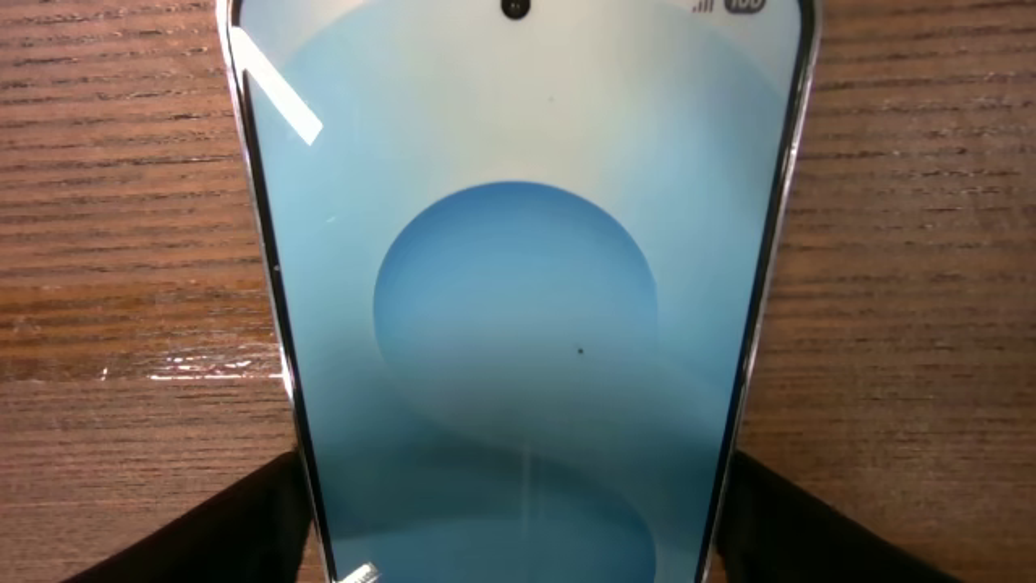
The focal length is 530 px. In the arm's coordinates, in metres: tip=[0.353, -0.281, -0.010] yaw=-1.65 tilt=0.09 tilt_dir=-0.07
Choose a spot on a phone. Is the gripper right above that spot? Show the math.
Phone: pixel (520, 154)
Where the gripper would land: (513, 478)
Offset right in the picture: about 0.000 m
Offset up in the picture: about 0.058 m
Picture right, in the arm's axes = (cos(yaw), sin(yaw)) = (cos(-1.65), sin(-1.65)) = (-0.079, -0.997)
Picture up, in the arm's axes = (-sin(yaw), cos(yaw)) = (0.997, -0.079)
Move = offset right * picture right + offset up * picture up = 0.000 * (-0.079, -0.997) + 0.058 * (0.997, -0.079) = (0.058, -0.005) m
Target = tip + move = (0.353, -0.281) + (0.058, -0.005) = (0.411, -0.286) m
Length of the move = sqrt(0.058^2 + (-0.005)^2) = 0.058 m
Lined up (within 0.02 m)? 0.058 >= 0.02, so no
